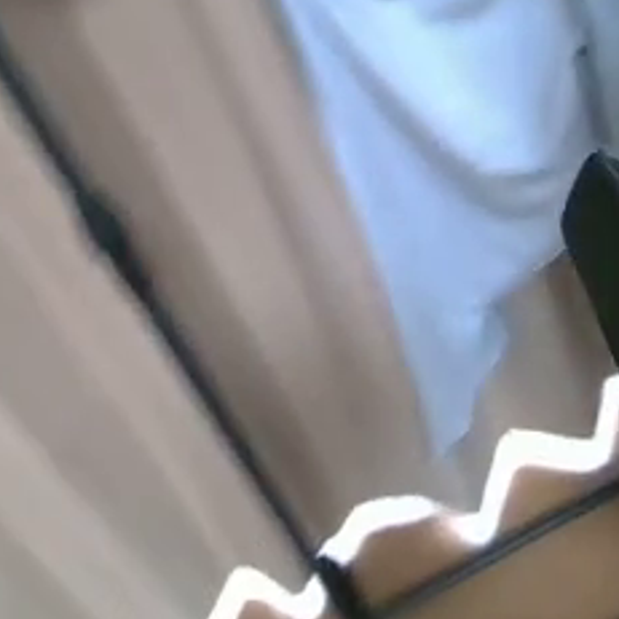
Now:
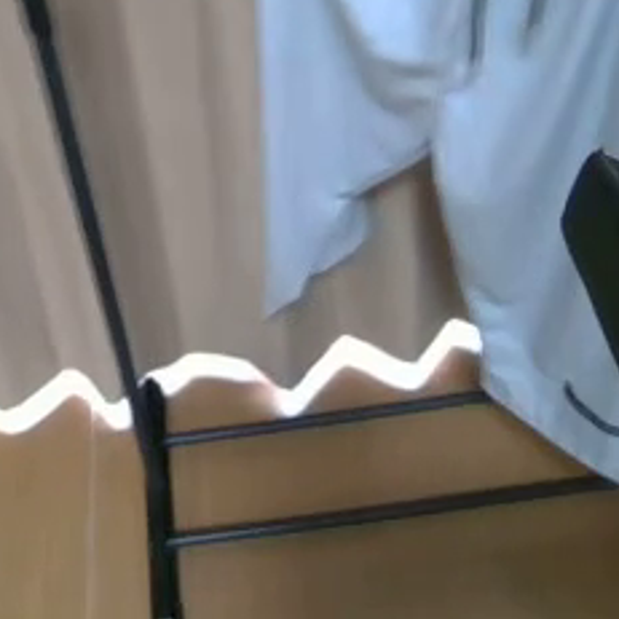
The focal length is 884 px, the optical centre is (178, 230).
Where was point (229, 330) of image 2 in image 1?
[390, 471]
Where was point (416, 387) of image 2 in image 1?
[603, 464]
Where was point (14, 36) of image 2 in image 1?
[84, 275]
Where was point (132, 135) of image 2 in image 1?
[231, 323]
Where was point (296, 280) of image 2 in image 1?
[461, 411]
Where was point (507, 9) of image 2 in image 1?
out of view
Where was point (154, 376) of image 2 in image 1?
[326, 550]
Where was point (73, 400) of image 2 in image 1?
[252, 606]
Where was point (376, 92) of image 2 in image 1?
[492, 204]
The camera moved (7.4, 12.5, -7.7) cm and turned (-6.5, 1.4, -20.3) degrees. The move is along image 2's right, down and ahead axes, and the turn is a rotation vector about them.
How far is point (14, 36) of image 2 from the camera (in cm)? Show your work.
In image 1: (84, 275)
Lens distortion: small
With the camera's turn undone = (84, 275) rotated by (6.5, -1.4, 20.3) degrees = (70, 137)
Disparity in y = 137 − 36 = 101 px
Pixels from centre = 137 − 230 = -93 px
Depth = (focal length × move down − pixels from centre × move ahead) ÷ disparity = (884 × 12.5 − (-93) × (-7.7)) ÷ 101 = (11050 − 716.1) ÷ 101 = 10333.9 ÷ 101 = 102.3 cm
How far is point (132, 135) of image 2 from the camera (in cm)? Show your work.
In image 1: (231, 323)
Lens distortion: small
With the camera's turn undone = (231, 323) rotated by (6.5, -1.4, 20.3) degrees = (192, 233)
Disparity in y = 233 − 135 = 98 px
Pixels from centre = 233 − 230 = 3 px
Depth = (focal length × move down − pixels from centre × move ahead) ÷ disparity = (884 × 12.5 − 3 × (-7.7)) ÷ 98 = (11050 − (-23.1)) ÷ 98 = 11073.1 ÷ 98 = 113.0 cm
